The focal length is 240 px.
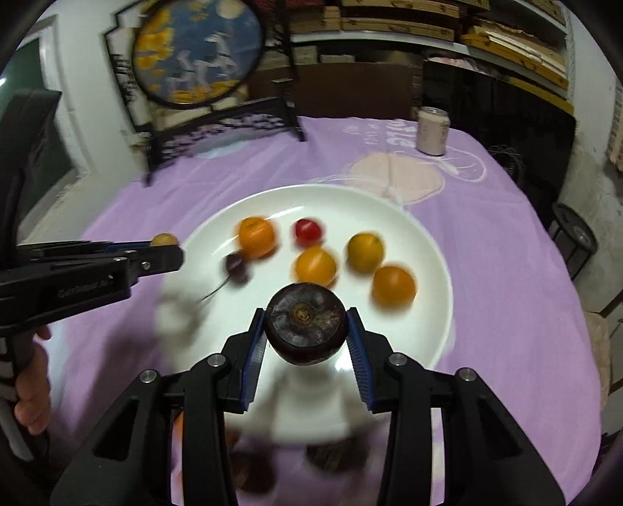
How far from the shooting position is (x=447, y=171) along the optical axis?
34.0 cm

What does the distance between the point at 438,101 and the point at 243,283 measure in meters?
3.646

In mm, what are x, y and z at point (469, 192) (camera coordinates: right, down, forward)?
(244, -94, 295)

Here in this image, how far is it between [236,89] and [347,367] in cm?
54.6

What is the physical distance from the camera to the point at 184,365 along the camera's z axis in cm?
15.1

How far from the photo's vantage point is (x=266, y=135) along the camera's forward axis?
52.8 cm

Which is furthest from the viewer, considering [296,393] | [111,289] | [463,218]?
[463,218]

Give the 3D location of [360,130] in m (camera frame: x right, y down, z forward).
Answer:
(0.120, -0.284, 0.492)

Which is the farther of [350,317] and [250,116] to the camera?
[250,116]

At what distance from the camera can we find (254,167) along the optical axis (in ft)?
1.318

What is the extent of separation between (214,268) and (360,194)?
177 millimetres

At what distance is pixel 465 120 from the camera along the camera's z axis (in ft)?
6.788

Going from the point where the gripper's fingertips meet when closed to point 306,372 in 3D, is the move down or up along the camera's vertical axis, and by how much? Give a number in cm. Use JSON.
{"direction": "down", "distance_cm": 5.2}

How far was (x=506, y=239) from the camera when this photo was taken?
0.224 meters

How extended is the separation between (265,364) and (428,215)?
0.808 feet

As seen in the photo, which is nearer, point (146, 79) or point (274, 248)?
point (274, 248)

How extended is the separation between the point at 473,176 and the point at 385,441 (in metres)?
0.405

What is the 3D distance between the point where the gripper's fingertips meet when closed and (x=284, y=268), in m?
0.109

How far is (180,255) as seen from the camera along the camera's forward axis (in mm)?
152

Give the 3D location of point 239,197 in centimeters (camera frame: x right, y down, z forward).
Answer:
(-10.3, -8.4, 33.9)

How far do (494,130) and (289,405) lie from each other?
2509mm

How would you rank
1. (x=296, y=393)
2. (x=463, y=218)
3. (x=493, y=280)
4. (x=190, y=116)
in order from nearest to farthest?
(x=296, y=393) → (x=493, y=280) → (x=463, y=218) → (x=190, y=116)

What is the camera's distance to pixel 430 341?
0.147m

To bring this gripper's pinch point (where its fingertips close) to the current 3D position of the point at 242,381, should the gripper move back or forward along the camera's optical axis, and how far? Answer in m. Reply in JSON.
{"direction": "back", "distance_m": 0.060}

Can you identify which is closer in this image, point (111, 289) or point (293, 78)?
point (111, 289)

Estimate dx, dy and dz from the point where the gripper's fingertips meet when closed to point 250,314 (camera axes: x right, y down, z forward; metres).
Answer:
(-0.052, 0.017, 0.073)

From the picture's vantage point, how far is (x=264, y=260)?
24.1 cm
